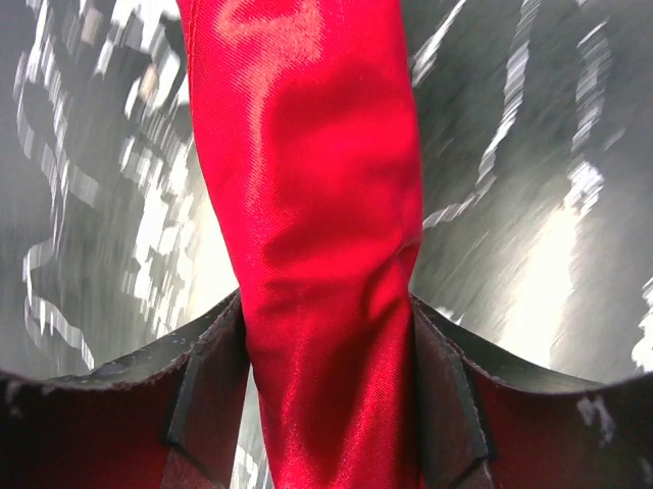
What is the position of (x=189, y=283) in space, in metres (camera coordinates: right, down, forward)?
(-0.056, 0.014, 0.159)

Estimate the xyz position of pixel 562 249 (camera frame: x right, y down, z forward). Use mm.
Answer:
(81, 0, 139)

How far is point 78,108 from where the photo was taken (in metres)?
0.145

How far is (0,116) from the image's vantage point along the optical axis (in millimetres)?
149

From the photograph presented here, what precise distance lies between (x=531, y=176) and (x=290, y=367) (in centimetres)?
10.0

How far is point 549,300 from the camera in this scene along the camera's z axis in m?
0.144

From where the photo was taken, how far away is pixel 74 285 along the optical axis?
16.6cm

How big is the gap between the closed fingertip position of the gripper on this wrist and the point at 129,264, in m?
0.081

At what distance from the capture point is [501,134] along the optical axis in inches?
5.17

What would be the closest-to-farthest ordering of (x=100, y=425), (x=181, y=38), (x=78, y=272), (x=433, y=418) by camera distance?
(x=100, y=425), (x=433, y=418), (x=181, y=38), (x=78, y=272)

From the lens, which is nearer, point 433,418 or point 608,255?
point 433,418

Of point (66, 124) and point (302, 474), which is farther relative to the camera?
point (66, 124)

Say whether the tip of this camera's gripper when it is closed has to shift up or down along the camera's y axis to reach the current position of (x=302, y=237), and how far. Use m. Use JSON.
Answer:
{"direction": "up", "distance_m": 0.022}

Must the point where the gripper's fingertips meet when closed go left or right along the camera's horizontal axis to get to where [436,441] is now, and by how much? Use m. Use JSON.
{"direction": "right", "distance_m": 0.029}

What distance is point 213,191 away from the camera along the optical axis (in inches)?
4.27

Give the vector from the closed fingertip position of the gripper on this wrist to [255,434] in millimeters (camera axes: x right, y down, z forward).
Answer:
(-31, 63, 26)

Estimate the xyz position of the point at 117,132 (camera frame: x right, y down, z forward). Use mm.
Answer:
(-78, -43, 146)

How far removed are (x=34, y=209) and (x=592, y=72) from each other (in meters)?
0.207

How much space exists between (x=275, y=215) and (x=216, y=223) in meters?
0.057

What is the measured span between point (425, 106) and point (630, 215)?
3.08 inches

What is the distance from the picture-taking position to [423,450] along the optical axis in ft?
0.385

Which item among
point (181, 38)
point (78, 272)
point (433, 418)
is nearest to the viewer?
point (433, 418)

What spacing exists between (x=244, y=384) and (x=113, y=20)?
0.131 meters

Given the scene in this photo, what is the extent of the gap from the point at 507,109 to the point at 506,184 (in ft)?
0.081

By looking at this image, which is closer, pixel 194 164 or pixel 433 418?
pixel 433 418

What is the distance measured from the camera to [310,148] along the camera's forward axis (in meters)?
0.101

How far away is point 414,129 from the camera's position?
0.379ft
